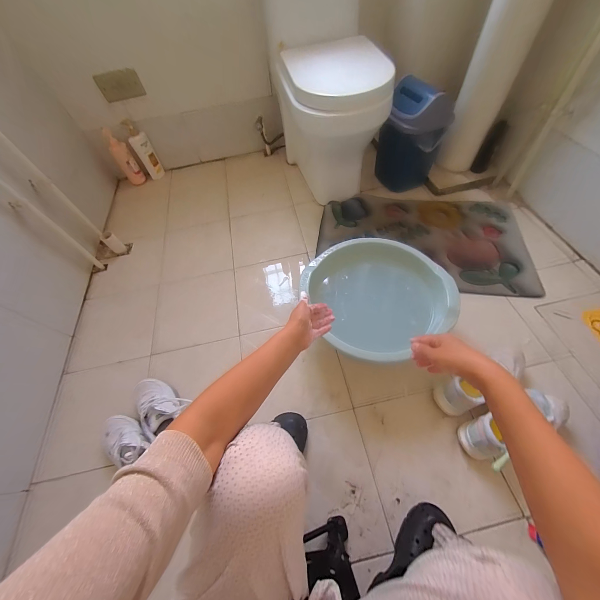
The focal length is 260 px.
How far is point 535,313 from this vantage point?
32.77 inches

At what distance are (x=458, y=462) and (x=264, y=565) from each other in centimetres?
57.8

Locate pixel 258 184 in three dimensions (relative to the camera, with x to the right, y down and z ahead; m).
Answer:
(-0.207, -0.579, 1.297)

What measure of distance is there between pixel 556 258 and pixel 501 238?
198 mm

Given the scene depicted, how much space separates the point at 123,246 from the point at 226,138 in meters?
0.769

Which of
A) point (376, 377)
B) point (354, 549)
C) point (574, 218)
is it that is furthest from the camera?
point (574, 218)

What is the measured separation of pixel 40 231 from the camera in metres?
0.855

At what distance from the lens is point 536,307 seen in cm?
84.3

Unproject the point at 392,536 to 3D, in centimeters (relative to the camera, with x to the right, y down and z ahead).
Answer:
(20.6, 52.5, 57.7)

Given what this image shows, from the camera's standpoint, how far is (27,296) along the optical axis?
838 millimetres

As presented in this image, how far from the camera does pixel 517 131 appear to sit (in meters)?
0.998

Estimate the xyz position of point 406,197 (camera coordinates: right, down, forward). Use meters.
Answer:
(0.498, -0.476, 1.212)

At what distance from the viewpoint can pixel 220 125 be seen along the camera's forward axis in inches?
51.62

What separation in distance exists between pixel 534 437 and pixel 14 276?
1245mm

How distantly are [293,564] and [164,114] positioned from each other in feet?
5.346

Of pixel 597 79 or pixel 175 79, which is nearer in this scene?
pixel 597 79

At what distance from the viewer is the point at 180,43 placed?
3.791 feet

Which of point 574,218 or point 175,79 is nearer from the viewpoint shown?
point 574,218

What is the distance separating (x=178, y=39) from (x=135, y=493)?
5.403ft

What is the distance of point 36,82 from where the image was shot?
2.900ft

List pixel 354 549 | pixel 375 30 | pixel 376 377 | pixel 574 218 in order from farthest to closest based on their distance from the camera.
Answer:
pixel 375 30, pixel 574 218, pixel 376 377, pixel 354 549

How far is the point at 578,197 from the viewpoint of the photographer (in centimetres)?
93.2
